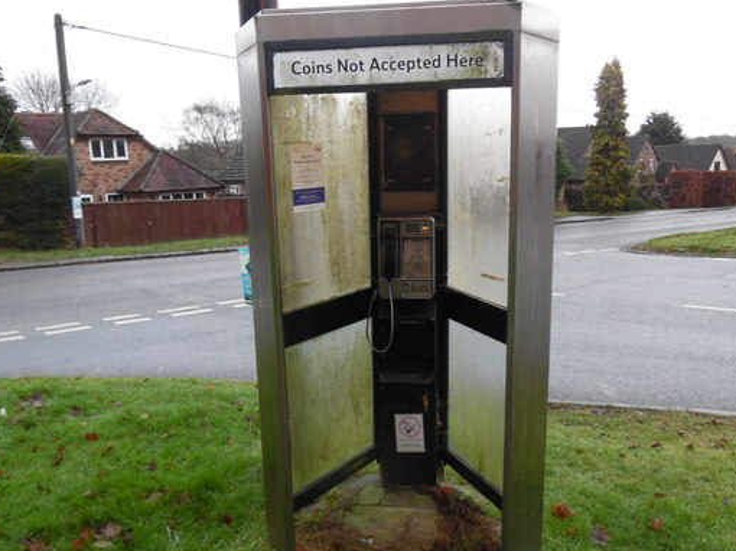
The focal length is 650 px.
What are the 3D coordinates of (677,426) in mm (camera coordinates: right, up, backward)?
(2443, -1190, -5039)

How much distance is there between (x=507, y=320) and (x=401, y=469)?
1455mm

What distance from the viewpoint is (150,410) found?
16.7 feet

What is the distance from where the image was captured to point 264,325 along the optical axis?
3.02 metres

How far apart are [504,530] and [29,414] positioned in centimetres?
392

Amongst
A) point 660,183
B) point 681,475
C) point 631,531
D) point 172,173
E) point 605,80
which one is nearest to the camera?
point 631,531

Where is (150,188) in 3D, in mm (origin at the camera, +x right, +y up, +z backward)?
(-10399, 4181, -31120)

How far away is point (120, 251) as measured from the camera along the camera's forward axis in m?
19.7

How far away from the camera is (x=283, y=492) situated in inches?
120

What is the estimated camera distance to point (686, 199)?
1912 inches

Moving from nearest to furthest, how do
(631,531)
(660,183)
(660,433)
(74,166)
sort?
(631,531) < (660,433) < (74,166) < (660,183)

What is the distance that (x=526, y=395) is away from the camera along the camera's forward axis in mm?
2904

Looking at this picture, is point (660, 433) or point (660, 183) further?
point (660, 183)

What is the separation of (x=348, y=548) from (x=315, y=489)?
14.3 inches

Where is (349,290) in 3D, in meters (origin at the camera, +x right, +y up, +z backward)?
(-0.10, -0.09, -3.68)

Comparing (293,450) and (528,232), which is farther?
(293,450)

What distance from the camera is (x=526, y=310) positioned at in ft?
9.27

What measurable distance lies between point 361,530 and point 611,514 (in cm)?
138

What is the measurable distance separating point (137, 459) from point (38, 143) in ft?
123

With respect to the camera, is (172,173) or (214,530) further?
(172,173)

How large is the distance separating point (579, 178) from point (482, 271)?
4525 cm

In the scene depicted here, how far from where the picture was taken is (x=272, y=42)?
2707 mm

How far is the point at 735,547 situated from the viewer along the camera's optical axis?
3208mm
